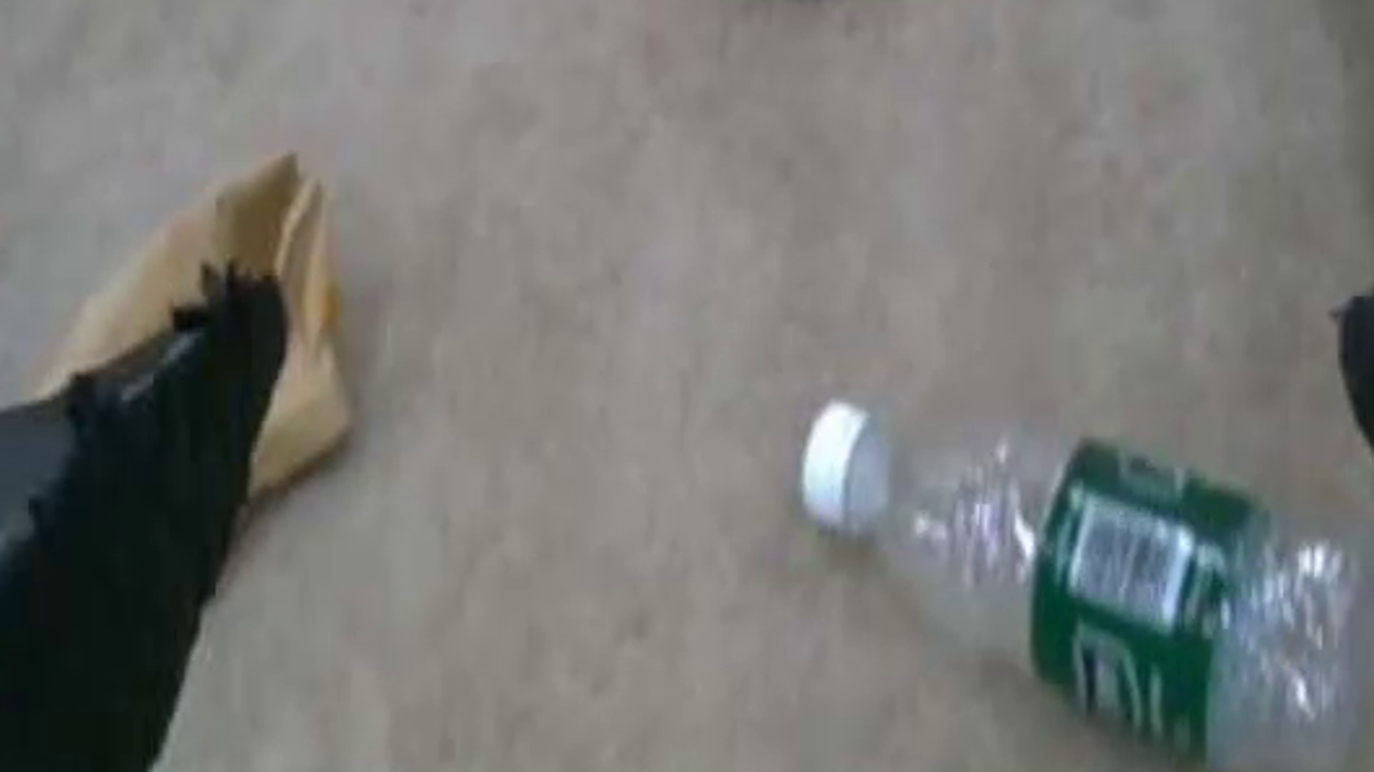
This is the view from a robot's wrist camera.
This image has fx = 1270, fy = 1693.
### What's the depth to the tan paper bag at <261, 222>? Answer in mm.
522 millimetres

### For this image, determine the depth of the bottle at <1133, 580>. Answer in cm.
36.0 centimetres

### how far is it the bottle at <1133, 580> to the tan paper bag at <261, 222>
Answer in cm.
35.8 centimetres

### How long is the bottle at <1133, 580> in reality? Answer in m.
0.178 metres

